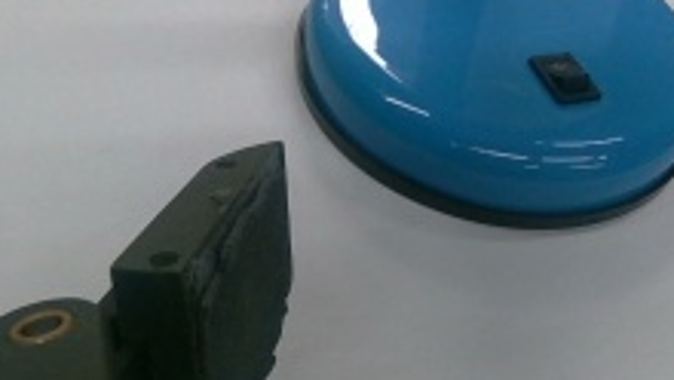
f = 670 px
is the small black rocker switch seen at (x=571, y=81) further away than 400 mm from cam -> no
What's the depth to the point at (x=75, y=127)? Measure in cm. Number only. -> 20.7
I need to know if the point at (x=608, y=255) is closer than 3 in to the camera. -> no
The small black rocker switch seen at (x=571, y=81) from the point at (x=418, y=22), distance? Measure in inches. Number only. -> 2.1
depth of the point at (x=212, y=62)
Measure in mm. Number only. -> 229
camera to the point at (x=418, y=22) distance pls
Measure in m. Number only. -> 0.210
